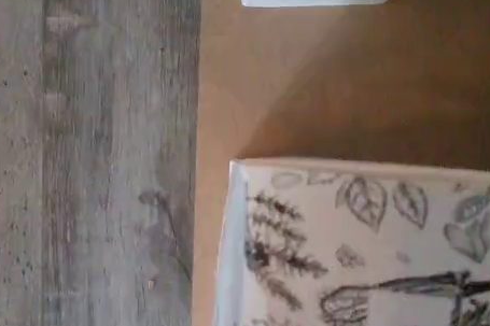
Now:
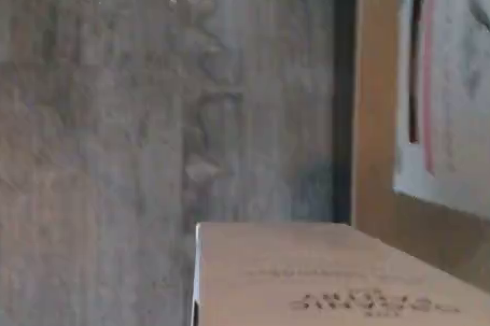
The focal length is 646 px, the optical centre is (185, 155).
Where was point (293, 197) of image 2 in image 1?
[163, 51]
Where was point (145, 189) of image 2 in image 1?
[3, 42]
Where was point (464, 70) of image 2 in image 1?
out of view
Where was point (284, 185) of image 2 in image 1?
[154, 38]
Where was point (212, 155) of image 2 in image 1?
[76, 4]
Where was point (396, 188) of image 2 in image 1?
[244, 0]
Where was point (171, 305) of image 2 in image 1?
[31, 168]
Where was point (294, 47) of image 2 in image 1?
out of view
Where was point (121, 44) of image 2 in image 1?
out of view
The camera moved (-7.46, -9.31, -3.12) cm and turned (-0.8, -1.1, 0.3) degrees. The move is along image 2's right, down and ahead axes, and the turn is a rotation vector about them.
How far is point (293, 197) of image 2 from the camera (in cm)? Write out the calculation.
Same point in image 1: (163, 51)
Lens distortion: small
Corrected for the turn = (163, 51) rotated by (0.8, 1.1, -0.3) degrees = (175, 42)
Disparity in y = 42 - 197 = -155 px
Pixels from centre = 42 - 155 = -113 px
Depth = (focal length × move down - pixels from centre × move ahead) / disparity = (646 × (-9.31) - (-113) × (-3.12)) / (-155) = (-6014.26 - 352.56) / (-155) = -6366.82 / (-155) = 41.1 cm
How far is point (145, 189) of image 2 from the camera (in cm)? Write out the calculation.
Same point in image 1: (3, 42)
Lens distortion: small
Corrected for the turn = (3, 42) rotated by (0.8, 1.1, -0.3) degrees = (15, 34)
Disparity in y = 34 - 189 = -155 px
Pixels from centre = 34 - 155 = -121 px
Depth = (focal length × move down - pixels from centre × move ahead) / disparity = (646 × (-9.31) - (-121) × (-3.12)) / (-155) = (-6014.26 - 377.52) / (-155) = -6391.78 / (-155) = 41.2 cm
